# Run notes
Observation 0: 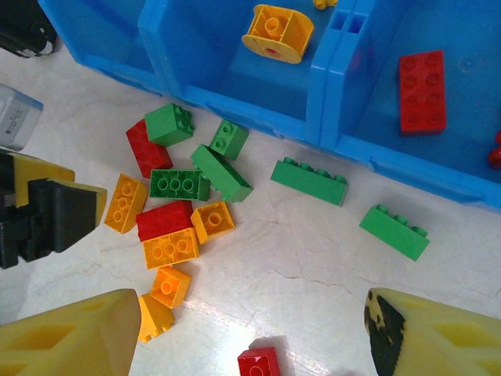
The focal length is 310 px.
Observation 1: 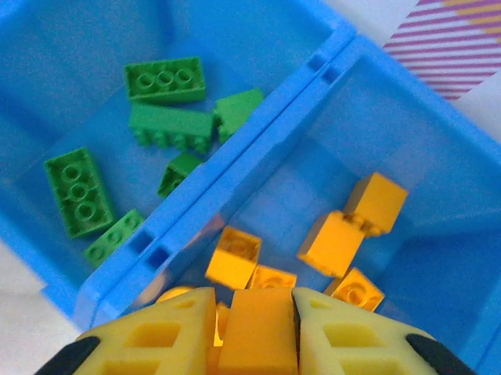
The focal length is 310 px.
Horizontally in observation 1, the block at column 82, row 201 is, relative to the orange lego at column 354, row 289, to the left.
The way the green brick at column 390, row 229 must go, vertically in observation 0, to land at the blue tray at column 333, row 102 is up.
